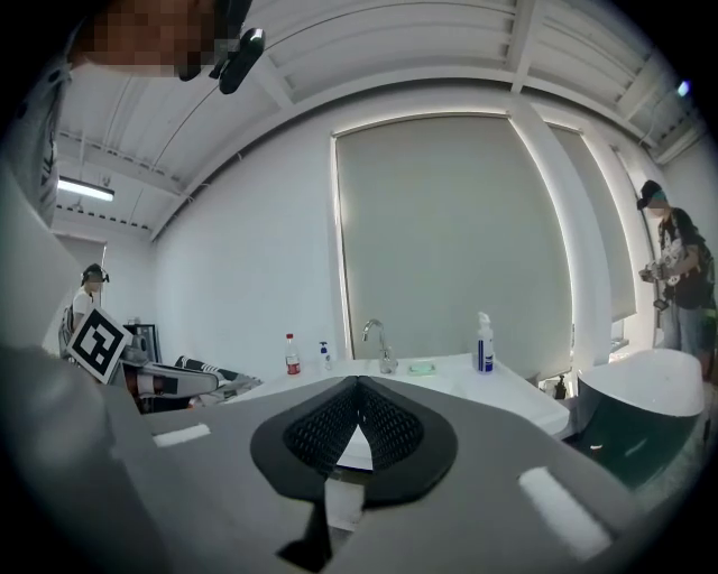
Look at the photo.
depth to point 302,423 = 0.06 meters
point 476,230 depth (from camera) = 0.83 meters
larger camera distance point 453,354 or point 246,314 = Point 246,314
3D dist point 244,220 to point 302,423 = 1.54 meters
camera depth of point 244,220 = 1.15 meters
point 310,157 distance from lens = 1.02 meters
